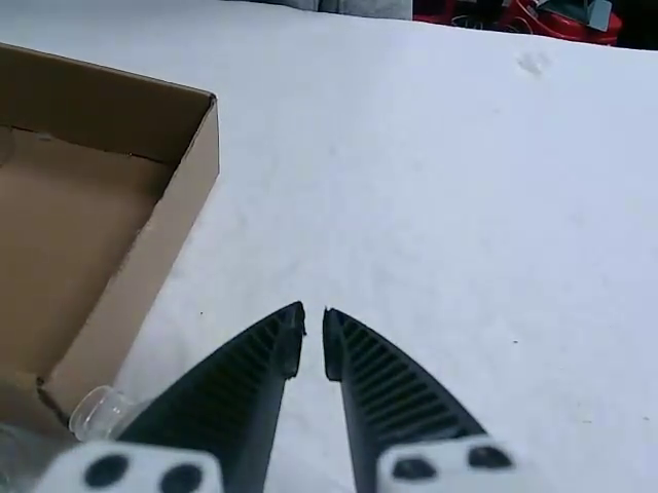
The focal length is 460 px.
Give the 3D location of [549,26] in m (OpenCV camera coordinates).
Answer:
(0.608, -0.637, 1.342)

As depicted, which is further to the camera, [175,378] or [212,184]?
[212,184]

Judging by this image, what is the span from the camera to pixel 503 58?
421 mm

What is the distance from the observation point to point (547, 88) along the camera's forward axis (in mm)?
400

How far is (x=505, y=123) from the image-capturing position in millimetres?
354

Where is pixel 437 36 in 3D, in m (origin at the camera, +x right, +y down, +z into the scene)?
(0.089, -0.191, 0.422)

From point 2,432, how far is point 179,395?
0.125m

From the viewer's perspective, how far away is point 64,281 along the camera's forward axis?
20.7 cm

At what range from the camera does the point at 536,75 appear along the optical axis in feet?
1.349

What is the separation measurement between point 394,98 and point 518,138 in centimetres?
9.7

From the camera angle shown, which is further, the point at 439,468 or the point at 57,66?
the point at 57,66

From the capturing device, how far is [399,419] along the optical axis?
88mm

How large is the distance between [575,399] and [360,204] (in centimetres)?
14.8

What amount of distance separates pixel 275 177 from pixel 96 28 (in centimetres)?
18.6

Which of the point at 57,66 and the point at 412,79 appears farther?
the point at 412,79

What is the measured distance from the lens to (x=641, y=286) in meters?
0.273

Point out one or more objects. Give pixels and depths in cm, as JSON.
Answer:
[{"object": "box", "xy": [104, 196], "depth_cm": 23.9}]

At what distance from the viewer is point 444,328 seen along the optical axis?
0.758 ft
